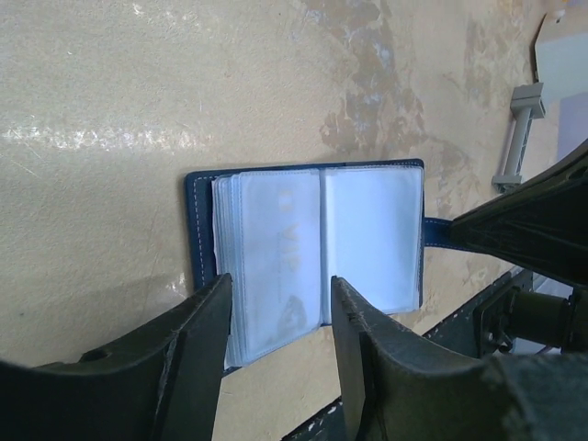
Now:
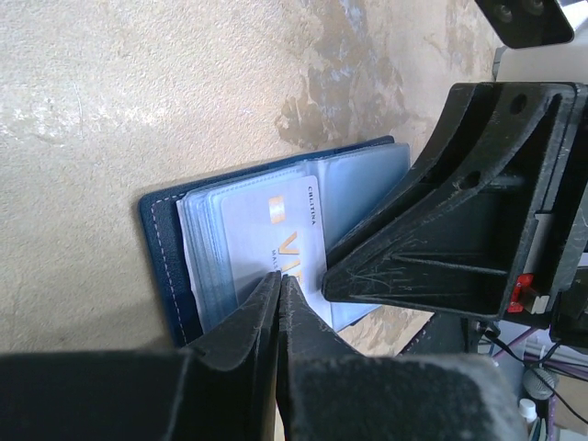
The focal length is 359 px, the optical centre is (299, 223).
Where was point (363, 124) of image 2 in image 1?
[387, 139]
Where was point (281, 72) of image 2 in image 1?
[326, 94]
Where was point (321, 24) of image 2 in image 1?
[358, 61]
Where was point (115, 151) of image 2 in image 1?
[216, 136]
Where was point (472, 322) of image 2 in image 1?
[485, 333]
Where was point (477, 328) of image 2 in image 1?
[490, 340]
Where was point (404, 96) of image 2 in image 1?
[424, 121]
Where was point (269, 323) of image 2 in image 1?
on the gripper
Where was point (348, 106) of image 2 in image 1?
[376, 123]
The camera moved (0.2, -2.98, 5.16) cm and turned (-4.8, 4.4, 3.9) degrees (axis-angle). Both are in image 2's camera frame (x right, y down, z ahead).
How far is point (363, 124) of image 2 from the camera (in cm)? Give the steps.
Same point in image 1: (387, 139)
Lens distortion: small
Without the rotation = (387, 139) rotated by (4.8, -4.4, -3.9) degrees = (353, 103)
Parallax in y = 103 − 124 = -21 px
Pixels from centre = 103 − 223 = -120 px
Depth = (focal length × move down − pixels from centre × move ahead) ÷ parallax = (359 × (-2.98) − (-120) × 5.16) ÷ (-21) = (-1069.82 − (-619.2)) ÷ (-21) = -450.62 ÷ (-21) = 21.5 cm
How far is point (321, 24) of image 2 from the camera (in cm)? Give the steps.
Same point in image 1: (358, 61)
Lens distortion: small
Without the rotation = (358, 61) rotated by (4.8, -4.4, -3.9) degrees = (319, 22)
Parallax in x = 319 − 321 = -2 px, too small to triangulate
Estimated depth ≈ 17.7 cm
